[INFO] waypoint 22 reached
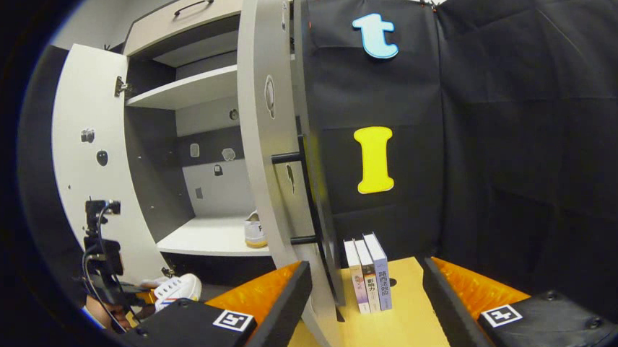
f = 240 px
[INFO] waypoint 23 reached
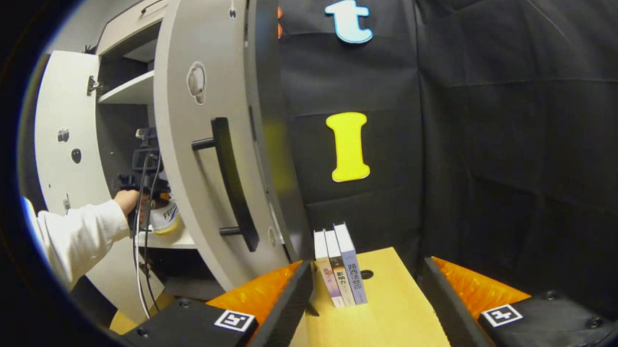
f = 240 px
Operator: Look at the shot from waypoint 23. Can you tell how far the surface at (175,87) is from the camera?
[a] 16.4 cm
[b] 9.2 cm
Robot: a
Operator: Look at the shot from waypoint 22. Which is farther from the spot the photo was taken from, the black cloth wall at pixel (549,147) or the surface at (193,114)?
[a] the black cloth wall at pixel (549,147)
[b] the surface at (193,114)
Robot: b
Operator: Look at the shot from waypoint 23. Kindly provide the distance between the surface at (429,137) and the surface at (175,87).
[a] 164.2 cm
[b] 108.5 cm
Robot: b
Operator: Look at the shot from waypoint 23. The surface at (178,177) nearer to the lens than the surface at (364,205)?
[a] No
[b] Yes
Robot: b
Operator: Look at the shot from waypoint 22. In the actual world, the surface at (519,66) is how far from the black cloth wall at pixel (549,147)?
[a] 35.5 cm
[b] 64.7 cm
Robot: a
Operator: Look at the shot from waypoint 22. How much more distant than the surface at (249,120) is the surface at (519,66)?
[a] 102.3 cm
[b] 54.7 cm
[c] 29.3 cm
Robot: c
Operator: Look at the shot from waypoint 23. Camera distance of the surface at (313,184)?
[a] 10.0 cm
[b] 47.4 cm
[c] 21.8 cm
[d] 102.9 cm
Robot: d
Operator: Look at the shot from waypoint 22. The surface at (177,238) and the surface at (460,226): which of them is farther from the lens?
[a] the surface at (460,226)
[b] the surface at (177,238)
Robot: a
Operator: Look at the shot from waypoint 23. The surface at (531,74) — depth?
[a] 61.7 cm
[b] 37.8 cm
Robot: b
